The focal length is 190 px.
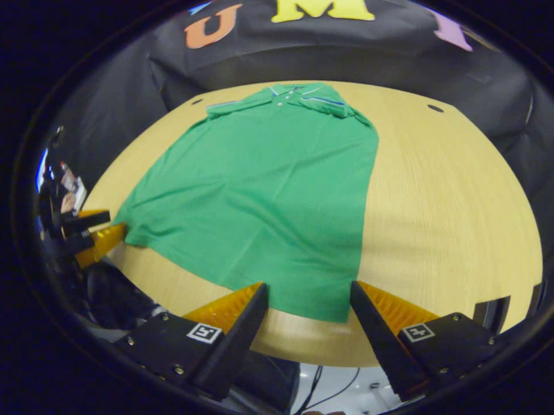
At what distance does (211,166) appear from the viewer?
25.7cm

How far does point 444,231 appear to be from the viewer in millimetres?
129

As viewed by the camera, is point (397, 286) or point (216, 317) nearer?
point (216, 317)

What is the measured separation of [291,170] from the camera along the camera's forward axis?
0.710ft

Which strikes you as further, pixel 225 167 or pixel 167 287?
pixel 225 167

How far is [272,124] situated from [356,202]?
228 mm

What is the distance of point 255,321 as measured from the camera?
0.104 meters

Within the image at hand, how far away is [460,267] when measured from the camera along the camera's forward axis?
10.2cm

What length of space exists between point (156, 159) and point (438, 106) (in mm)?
789

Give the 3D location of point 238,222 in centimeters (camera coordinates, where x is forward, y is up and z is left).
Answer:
(18.6, -1.7, 4.0)

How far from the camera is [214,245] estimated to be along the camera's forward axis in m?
0.176

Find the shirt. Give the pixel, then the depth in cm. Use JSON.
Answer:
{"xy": [268, 190], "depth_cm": 20.3}

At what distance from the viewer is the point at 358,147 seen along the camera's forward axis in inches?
8.90

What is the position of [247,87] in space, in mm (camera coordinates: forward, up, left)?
(562, 518, 139)

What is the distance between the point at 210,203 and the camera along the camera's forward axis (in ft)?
0.688

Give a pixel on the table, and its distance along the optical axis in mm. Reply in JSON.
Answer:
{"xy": [446, 202], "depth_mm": 147}

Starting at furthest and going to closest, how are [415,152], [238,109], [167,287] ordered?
[238,109]
[415,152]
[167,287]

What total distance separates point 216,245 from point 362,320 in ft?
0.490

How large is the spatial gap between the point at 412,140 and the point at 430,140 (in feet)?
0.138
